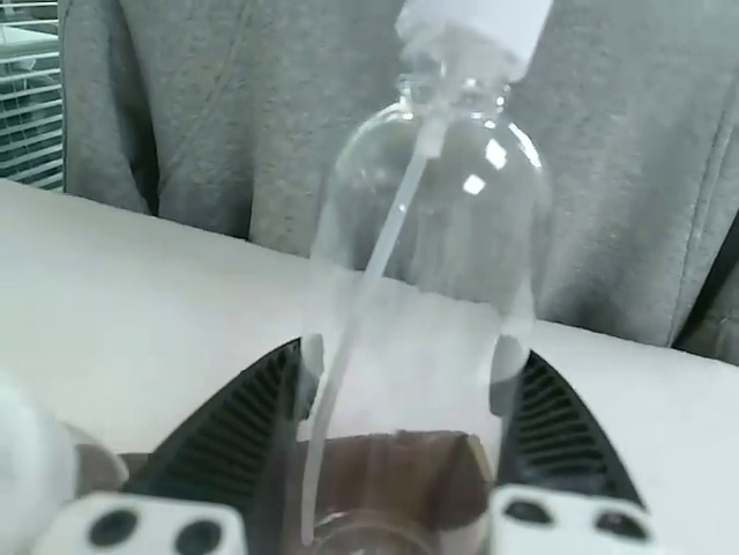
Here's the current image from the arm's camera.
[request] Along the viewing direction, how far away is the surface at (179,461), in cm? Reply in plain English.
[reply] From the viewpoint of this photo, the surface at (179,461) is 8.5 cm away.
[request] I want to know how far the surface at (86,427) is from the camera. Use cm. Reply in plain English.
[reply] The z-distance from the camera to the surface at (86,427) is 21.1 cm.
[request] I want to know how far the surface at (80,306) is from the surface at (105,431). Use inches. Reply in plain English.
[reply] Going straight from the surface at (80,306) to the surface at (105,431) covers 3.7 in.
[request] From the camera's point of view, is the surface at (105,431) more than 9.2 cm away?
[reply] yes
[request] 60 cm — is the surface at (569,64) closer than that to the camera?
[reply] yes
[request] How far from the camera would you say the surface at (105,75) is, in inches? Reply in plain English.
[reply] From the lens, the surface at (105,75) is about 13.8 in away.
